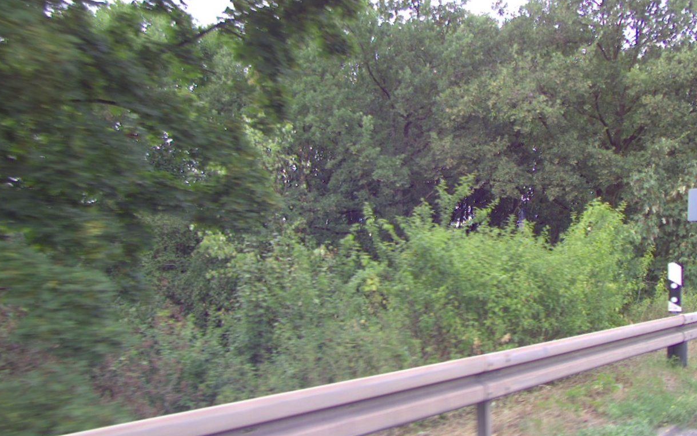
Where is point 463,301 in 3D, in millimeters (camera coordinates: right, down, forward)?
(1459, 1030, 7171)

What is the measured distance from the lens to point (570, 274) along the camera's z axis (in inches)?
313

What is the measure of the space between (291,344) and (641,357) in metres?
5.56

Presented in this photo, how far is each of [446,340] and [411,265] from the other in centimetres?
123

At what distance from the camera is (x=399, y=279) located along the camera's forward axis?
843 cm

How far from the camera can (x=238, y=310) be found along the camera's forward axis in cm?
1215

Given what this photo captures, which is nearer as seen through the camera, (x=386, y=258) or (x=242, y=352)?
(x=386, y=258)

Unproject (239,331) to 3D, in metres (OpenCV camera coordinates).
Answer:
(-2.04, 2.07, 10.60)

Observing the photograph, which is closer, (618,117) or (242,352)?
(242,352)

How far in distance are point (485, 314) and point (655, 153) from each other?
7552mm

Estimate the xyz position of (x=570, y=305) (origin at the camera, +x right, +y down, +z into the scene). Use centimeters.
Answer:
(334, 128, 848)

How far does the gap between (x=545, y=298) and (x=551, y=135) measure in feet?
26.9

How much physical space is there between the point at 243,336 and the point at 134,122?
6.23 m

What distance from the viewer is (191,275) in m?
23.9

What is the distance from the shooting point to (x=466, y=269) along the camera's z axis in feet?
26.0

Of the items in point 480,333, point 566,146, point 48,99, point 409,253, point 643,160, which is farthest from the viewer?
point 566,146

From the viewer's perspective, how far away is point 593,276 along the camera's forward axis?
971 centimetres

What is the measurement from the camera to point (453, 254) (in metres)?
8.05

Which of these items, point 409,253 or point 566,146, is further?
point 566,146

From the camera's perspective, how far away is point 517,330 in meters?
8.85

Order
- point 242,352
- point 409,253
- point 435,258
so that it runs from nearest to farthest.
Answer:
point 435,258 → point 409,253 → point 242,352

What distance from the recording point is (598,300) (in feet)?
30.3

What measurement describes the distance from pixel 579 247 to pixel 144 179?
6.65m
